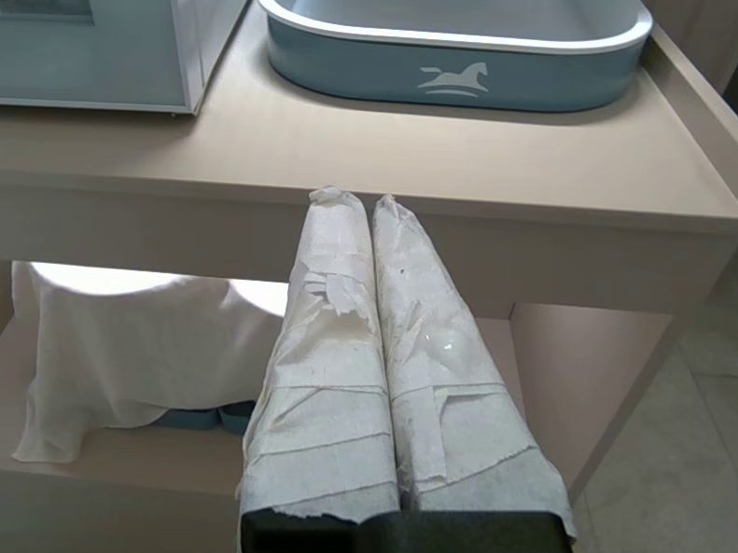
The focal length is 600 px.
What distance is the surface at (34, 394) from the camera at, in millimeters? 815 mm from the camera.
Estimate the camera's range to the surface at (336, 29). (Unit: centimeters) 48.3 cm, roughly.
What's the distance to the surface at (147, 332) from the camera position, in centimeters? That's 70.7 cm.
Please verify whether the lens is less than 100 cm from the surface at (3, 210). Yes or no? Yes
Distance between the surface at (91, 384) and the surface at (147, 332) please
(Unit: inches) Close to 5.0 in.
